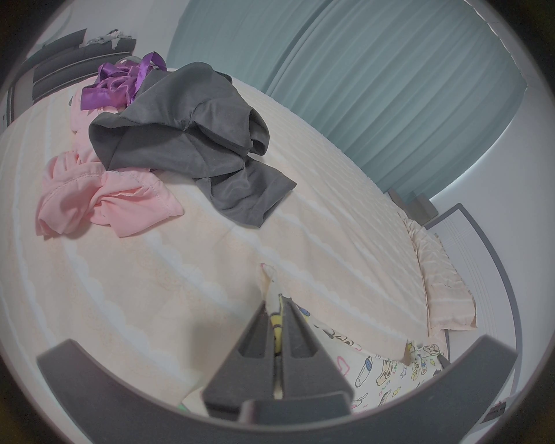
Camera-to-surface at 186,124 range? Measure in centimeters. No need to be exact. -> Roughly 16 cm.
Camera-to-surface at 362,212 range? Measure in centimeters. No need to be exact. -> Roughly 44 cm.
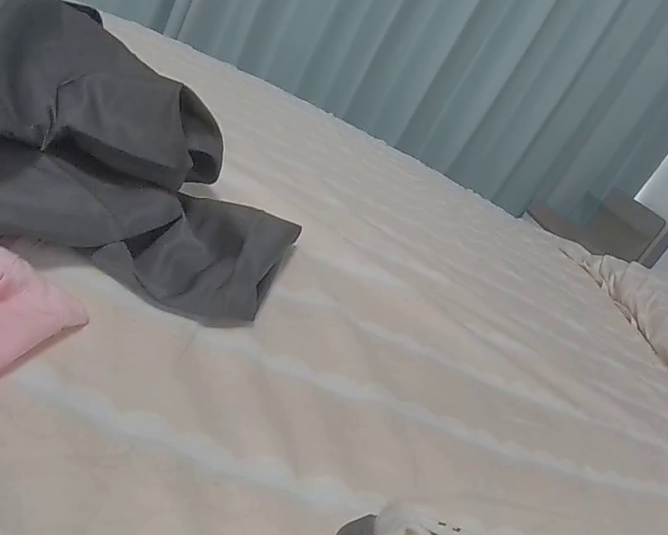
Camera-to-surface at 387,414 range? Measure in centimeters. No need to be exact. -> Roughly 25 cm.
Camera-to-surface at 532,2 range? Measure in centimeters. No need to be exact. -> Roughly 117 cm.
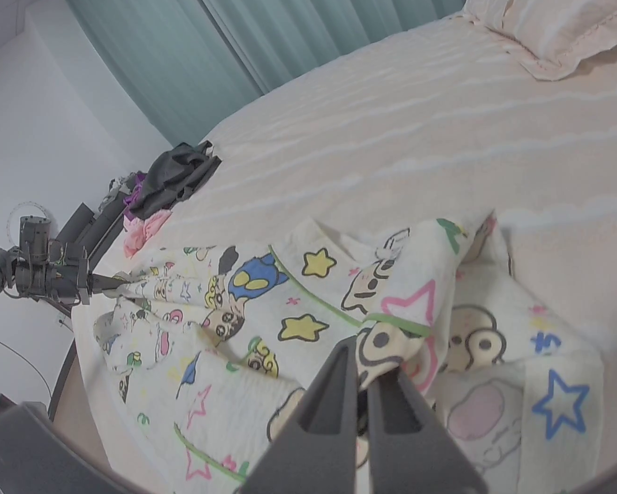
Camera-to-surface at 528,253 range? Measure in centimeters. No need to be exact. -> Roughly 10 cm.
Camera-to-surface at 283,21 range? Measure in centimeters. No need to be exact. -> Roughly 110 cm.
